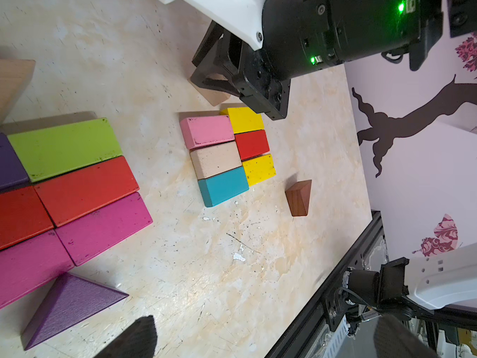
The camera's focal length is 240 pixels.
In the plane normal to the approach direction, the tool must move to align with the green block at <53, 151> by six inches to the left and two inches up.
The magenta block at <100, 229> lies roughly six inches from the fingertips.
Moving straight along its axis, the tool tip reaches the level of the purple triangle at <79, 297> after two inches.
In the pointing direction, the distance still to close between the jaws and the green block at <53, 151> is four inches.
